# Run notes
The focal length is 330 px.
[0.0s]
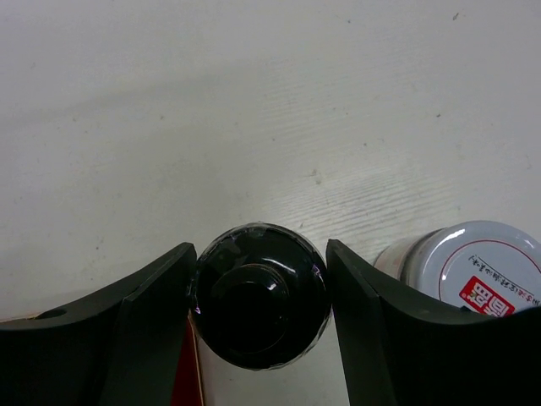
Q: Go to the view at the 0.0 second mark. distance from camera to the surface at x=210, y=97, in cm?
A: Roughly 27.0 centimeters from the viewpoint.
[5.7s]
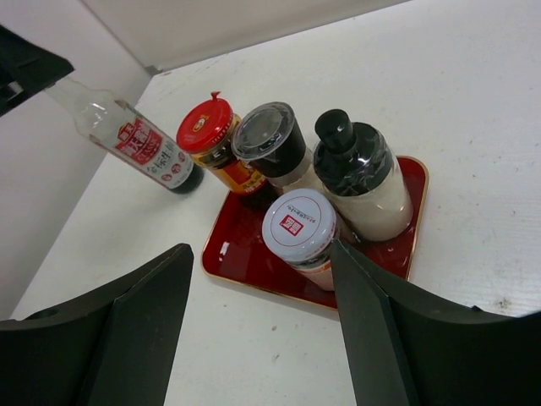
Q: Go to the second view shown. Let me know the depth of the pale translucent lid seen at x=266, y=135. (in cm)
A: Depth: 27.3 centimeters.
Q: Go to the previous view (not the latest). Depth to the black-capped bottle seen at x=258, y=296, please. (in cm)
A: I'd say 9.6 centimeters.
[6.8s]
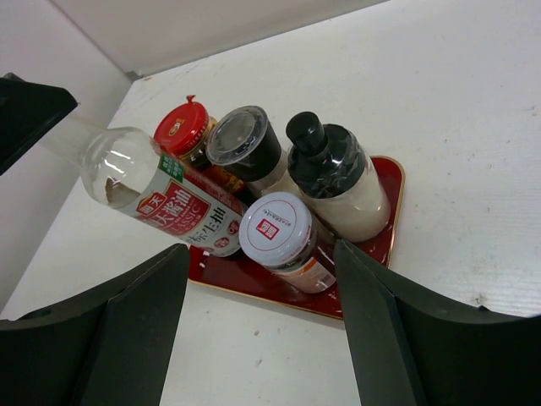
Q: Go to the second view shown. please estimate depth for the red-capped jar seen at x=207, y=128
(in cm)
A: It's 31.7 centimeters away.
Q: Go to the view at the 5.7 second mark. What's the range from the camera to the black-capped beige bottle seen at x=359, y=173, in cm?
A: It's roughly 24.1 centimeters from the lens.
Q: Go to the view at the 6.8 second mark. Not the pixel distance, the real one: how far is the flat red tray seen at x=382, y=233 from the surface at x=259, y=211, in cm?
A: Best guess: 12.3 centimeters.
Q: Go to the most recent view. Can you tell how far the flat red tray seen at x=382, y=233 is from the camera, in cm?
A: It's roughly 31.4 centimeters from the lens.
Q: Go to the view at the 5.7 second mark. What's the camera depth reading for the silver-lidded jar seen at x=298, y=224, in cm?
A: About 26.1 centimeters from the camera.
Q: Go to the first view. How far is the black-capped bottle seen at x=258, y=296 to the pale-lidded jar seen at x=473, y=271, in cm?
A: About 10.0 centimeters apart.
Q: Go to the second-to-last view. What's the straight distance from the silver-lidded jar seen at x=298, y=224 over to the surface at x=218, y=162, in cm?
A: Estimated: 11.8 centimeters.
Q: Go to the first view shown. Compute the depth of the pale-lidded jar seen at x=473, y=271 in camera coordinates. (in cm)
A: Roughly 14.0 centimeters.
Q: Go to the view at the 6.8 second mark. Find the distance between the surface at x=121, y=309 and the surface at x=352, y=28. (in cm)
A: Straight line: 52.6 centimeters.
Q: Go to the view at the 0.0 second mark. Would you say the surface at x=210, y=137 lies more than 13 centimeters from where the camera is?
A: yes
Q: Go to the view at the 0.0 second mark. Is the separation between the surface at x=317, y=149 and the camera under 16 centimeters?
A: no
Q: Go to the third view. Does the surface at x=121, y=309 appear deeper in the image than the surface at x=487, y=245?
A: no
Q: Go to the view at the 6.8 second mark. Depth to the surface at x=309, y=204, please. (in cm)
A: Its depth is about 28.1 centimeters.
